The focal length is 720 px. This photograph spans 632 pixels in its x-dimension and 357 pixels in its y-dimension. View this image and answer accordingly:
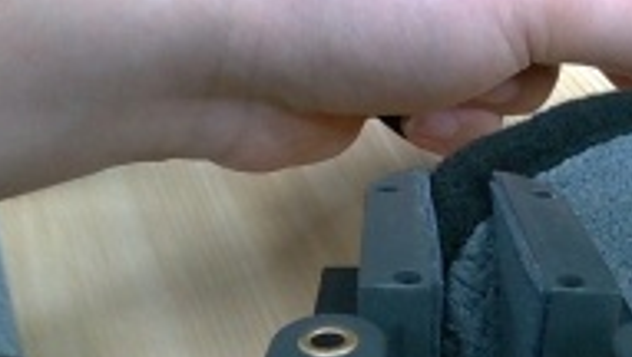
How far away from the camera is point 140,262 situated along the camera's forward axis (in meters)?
0.241

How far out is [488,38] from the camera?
0.138 meters

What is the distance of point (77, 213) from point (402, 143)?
4.75 inches

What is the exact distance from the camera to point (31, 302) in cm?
23.0

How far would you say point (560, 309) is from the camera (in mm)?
72

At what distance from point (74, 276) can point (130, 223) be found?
2.6 cm

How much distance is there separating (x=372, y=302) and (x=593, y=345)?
0.024 m

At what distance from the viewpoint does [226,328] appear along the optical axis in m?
0.224

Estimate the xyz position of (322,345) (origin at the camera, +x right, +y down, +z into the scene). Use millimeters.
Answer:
(1, 17, 74)

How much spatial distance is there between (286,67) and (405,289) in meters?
0.073

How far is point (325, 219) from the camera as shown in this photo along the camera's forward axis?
10.04 inches

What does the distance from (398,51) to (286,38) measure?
0.021 m

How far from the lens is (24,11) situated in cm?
12.7

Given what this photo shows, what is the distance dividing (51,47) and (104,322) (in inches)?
4.61

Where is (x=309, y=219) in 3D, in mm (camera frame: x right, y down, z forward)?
(-2, 15, 255)

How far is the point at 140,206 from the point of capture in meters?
0.257

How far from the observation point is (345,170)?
0.890 ft

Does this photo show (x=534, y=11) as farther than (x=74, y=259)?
No

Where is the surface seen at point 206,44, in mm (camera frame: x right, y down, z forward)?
(-19, -24, 136)

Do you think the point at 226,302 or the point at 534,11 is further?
the point at 226,302
